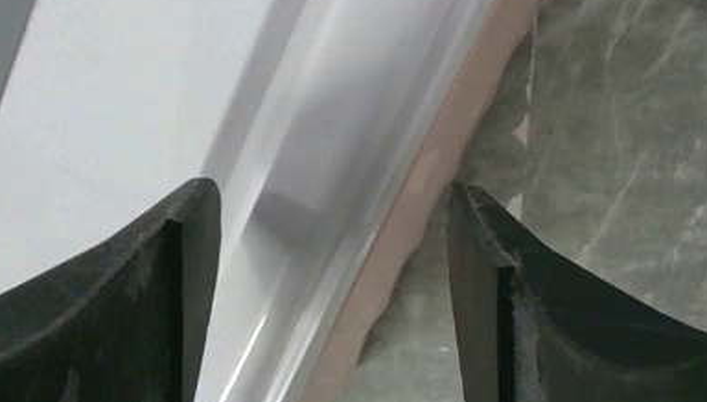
**What's the z-distance of the surface at [586, 11] from the camera?**
Approx. 277 millimeters

**What is the depth value of the surface at [312, 11]?**
Approx. 148 millimeters

**Does the camera see the surface at [440, 319] from a shorter distance than the surface at [164, 360]? Answer yes or no.**
No

**camera to the surface at [92, 159] distance pls**
Approx. 177 millimeters

